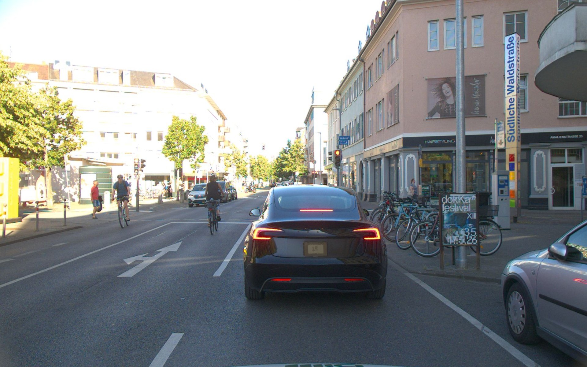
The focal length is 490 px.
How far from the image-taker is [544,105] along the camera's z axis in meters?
25.2

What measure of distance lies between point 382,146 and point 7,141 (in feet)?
70.6

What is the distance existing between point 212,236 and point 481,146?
17.4 m

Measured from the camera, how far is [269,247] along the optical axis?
5909 mm

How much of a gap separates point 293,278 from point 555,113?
23.8 metres

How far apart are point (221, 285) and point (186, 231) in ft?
28.2

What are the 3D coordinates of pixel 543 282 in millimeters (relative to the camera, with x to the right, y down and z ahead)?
(2203, 874, 4437)

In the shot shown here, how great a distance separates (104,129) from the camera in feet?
257

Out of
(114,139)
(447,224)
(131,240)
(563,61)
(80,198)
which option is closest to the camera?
(447,224)

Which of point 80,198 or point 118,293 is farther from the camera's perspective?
point 80,198

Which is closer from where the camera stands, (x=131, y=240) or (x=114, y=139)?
(x=131, y=240)

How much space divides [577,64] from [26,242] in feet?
48.6

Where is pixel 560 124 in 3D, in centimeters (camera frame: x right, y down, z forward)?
(1324, -269, 2494)

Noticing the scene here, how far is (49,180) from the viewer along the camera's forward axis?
33.3 meters

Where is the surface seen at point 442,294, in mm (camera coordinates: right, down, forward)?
(1957, 1476, 6688)

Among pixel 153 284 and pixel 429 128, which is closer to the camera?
pixel 153 284

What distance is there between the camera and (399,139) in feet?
92.2

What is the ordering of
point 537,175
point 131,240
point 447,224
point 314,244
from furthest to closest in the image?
point 537,175 > point 131,240 > point 447,224 > point 314,244

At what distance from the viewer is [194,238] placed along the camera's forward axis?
13.7m

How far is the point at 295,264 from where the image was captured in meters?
5.68

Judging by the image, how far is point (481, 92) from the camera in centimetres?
2611

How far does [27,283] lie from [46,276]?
0.56m

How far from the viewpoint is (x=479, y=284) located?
7.41 m
